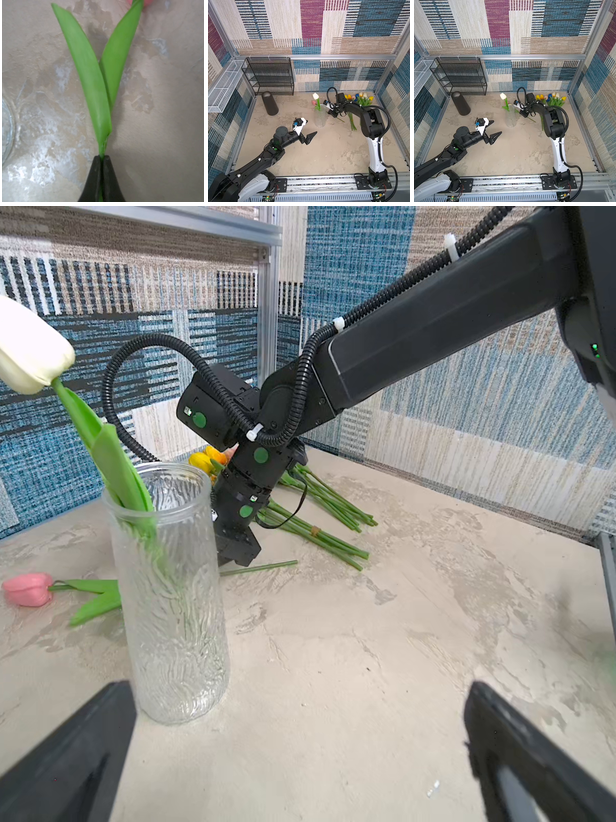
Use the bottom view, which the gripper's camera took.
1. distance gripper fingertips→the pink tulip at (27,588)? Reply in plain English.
41.5 cm away.
